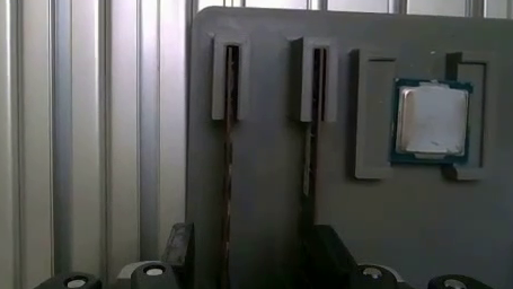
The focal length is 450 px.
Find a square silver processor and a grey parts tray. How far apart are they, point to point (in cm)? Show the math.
Square silver processor: pixel (432, 110), depth ≈ 19.5 cm
Grey parts tray: pixel (427, 220), depth ≈ 20.9 cm
Offset in the image plane ≈ 5.3 cm
Depth offset = 20.9 - 19.5 = 1.4 cm
Total distance = sqrt(offset in the image plane^2 + depth offset^2) = sqrt(5.3^2 + 1.4^2) = 5.5 cm
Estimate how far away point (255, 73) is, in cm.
20.2
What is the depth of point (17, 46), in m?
0.20
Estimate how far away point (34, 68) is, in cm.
20.4
